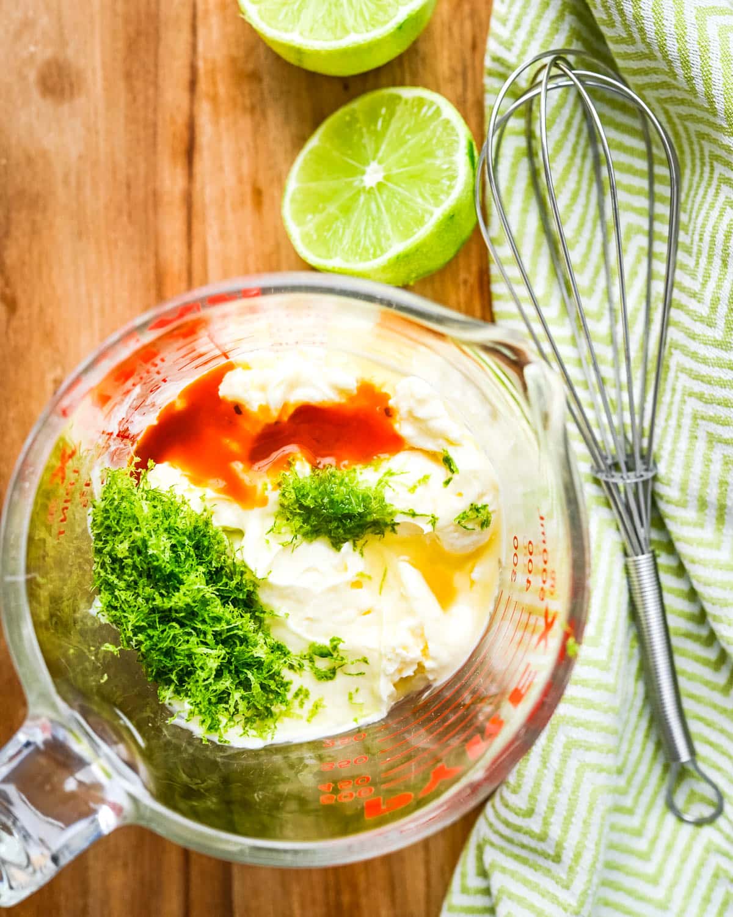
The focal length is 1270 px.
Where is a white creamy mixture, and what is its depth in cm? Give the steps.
Location: (388, 574)
Endpoints: (333, 357), (386, 711)
Apparent span = √((386 - 333)² + (711 - 357)²) = 358 px
True span ≈ 7.9 cm
Distance from the camera = focal length · true span / apparent span = 1270 · 7.9 / 358 = 28.0 cm
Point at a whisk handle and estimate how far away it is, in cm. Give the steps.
Location: (664, 680)
Endpoints: (637, 556), (697, 823)
Apparent span = √((697 - 637)² + (823 - 556)²) = 274 px
True span ≈ 6.9 cm
Distance from the camera = focal length · true span / apparent span = 1270 · 6.9 / 274 = 32.0 cm
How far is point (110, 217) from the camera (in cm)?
32.8
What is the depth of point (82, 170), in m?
0.328
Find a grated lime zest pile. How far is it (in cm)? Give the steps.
Location: (193, 610)
Endpoints: (102, 487), (278, 720)
Apparent span = √((278 - 102)² + (720 - 487)²) = 292 px
True span ≈ 6.2 cm
Distance from the camera = focal length · true span / apparent span = 1270 · 6.2 / 292 = 27.0 cm
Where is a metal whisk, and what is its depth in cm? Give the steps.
Location: (624, 379)
Endpoints: (558, 55), (690, 820)
Apparent span = √((690 - 558)² + (820 - 55)²) = 776 px
True span ≈ 19.6 cm
Distance from the camera = focal length · true span / apparent span = 1270 · 19.6 / 776 = 32.1 cm
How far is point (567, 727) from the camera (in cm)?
31.2
